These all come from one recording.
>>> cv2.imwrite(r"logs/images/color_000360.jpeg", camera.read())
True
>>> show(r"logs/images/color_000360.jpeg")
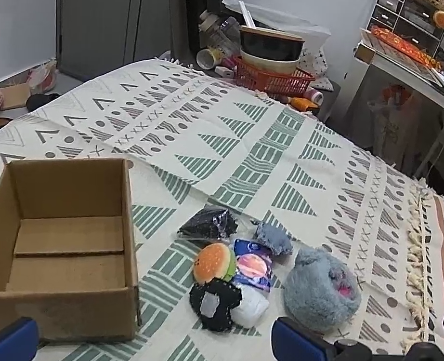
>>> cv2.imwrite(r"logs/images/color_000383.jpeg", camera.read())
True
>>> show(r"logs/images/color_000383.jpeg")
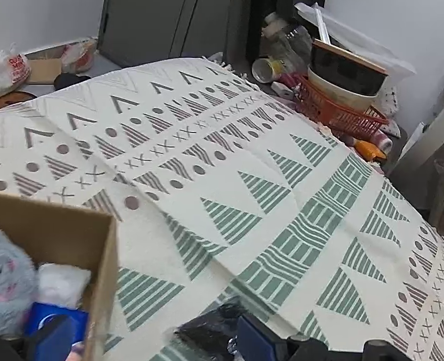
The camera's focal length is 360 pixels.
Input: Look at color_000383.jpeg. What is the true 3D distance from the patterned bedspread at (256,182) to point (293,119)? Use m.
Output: 0.216
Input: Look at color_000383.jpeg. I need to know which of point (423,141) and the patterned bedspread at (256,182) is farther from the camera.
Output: point (423,141)
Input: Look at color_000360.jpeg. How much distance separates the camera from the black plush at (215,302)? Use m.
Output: 0.354
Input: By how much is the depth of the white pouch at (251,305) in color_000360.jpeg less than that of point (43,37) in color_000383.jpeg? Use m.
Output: 0.940
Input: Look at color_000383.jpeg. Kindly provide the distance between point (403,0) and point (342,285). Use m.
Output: 0.874
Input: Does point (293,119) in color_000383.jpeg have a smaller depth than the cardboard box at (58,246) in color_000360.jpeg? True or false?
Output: false
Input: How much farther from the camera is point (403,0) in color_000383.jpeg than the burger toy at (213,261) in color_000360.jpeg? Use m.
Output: 0.442
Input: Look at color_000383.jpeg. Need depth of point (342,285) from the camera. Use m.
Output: 0.391
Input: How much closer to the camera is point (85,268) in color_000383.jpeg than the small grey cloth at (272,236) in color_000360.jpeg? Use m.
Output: 0.159
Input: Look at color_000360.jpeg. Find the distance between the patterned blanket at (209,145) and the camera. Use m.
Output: 0.643
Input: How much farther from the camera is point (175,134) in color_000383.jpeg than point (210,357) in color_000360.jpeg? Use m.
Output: 0.175
